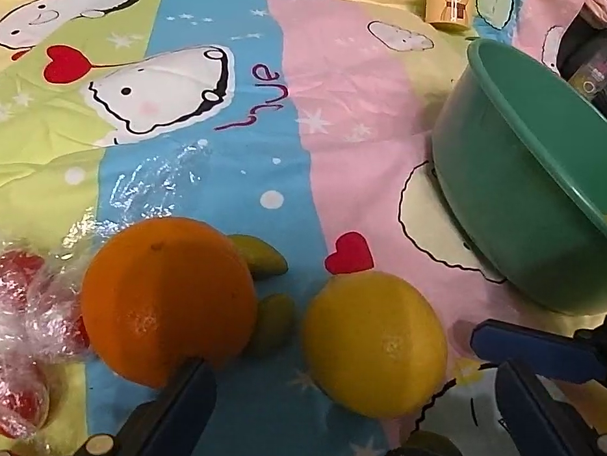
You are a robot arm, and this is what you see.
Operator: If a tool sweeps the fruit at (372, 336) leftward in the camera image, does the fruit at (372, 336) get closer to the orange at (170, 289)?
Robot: Yes.
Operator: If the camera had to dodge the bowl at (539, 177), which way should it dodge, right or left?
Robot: Left.
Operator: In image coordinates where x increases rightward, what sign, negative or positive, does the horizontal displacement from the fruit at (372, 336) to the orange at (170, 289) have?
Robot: Negative.
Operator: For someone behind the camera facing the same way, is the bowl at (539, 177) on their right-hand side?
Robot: Yes.
